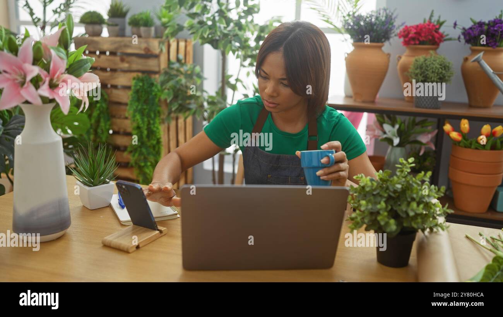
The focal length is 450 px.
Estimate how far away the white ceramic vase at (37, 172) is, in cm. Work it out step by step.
Edge pixels: (41, 105), (41, 241)
Physical size across the view ≈ 32.4 cm
Apparent size = 241 − 105 = 136 px
Depth = focal length × physical size / apparent size = 450 × 32.4 / 136 = 107.2 cm
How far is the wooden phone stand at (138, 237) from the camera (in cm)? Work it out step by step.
Edge pixels: (101, 243), (167, 229)
Physical size across the view ≈ 16.4 cm
Apparent size = √((167 − 101)² + (243 − 229)²) = 67 px
Depth = focal length × physical size / apparent size = 450 × 16.4 / 67 = 110.1 cm
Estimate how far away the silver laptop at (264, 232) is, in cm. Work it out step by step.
Edge pixels: (180, 224), (343, 224)
Physical size across the view ≈ 33.8 cm
Apparent size = 343 − 180 = 163 px
Depth = focal length × physical size / apparent size = 450 × 33.8 / 163 = 93.3 cm
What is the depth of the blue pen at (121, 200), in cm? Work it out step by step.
Edge pixels: (118, 192), (124, 208)
Physical size across the view ≈ 5.0 cm
Apparent size = √((124 − 118)² + (208 − 192)²) = 17 px
Depth = focal length × physical size / apparent size = 450 × 5.0 / 17 = 132.4 cm
